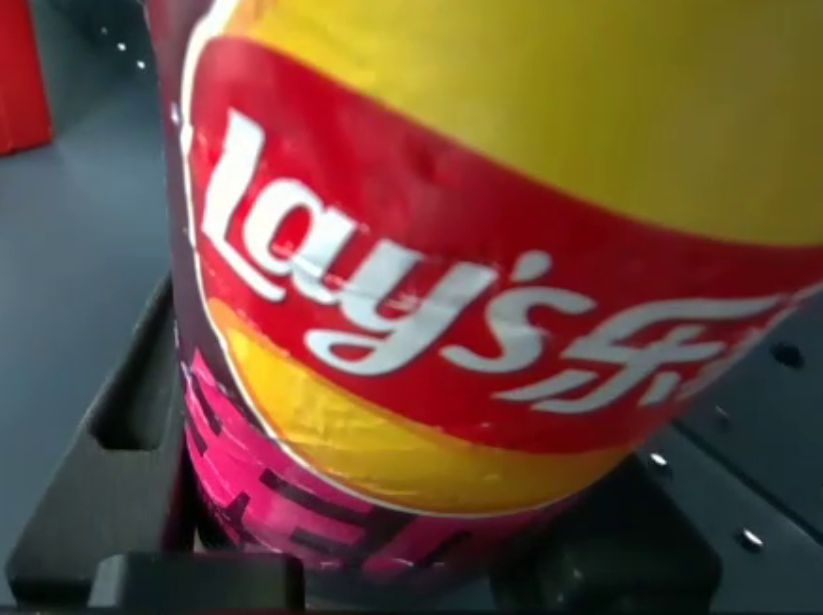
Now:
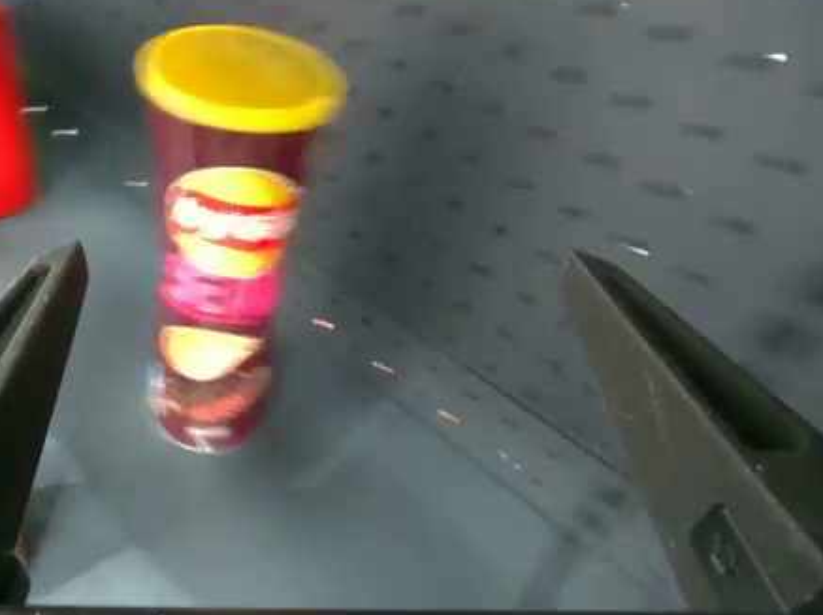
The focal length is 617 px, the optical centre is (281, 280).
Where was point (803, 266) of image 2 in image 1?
out of view
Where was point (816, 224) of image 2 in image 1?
out of view
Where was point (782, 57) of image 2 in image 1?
out of view
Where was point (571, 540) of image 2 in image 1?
out of view
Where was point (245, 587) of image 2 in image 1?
out of view
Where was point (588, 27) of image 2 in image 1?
out of view
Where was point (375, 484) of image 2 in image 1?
out of view
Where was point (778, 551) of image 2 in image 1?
on the gripper
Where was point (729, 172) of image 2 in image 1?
out of view
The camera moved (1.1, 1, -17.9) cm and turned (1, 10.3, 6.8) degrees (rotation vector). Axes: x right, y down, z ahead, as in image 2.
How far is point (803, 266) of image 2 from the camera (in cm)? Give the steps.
Match in image 1: out of view, so can't triangulate
Estimated depth: about 20.1 cm
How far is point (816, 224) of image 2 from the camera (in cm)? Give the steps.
Match in image 1: out of view, so can't triangulate
Estimated depth: about 19.4 cm
